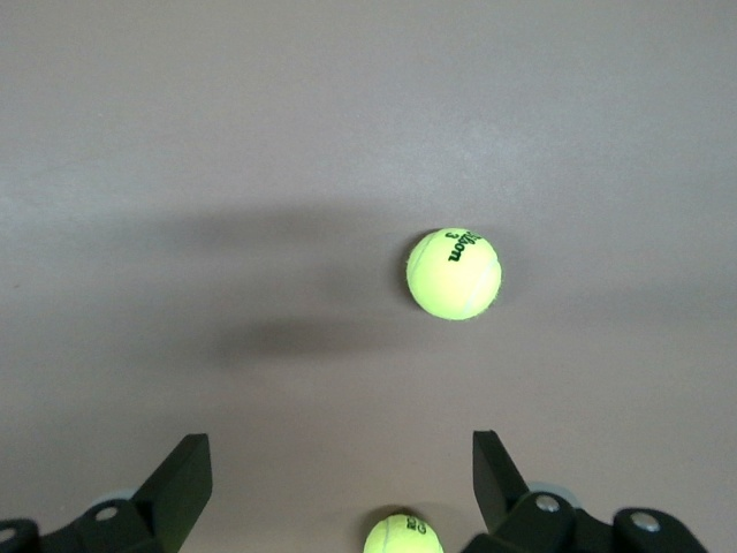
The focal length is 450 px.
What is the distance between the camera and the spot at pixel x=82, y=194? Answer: 35.2 cm.
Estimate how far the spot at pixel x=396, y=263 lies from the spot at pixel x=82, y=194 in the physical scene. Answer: 25.7 cm.
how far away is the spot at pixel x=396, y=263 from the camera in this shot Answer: 36.1 cm.
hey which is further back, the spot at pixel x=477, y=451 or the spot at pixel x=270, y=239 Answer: The spot at pixel x=270, y=239.
